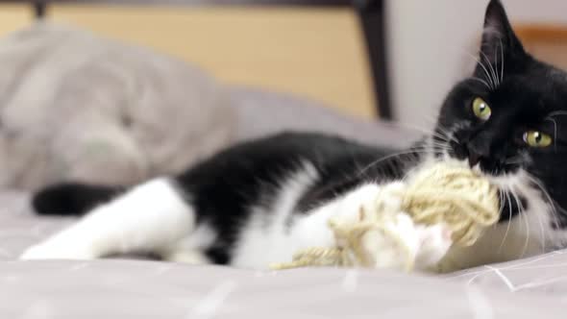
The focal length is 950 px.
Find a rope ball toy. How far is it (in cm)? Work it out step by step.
Location: (411, 221)
Opposite edges: (271, 267), (496, 190)
Apparent size = sqrt((496 - 271)^2 + (267 - 190)^2) = 238 px
Actual size ≈ 16.0 cm
Depth = focal length * actual size / apparent size = 950 * 16.0 / 238 = 63.9 cm
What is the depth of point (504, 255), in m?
0.71
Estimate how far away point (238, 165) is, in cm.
95.3
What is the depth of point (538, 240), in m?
0.71
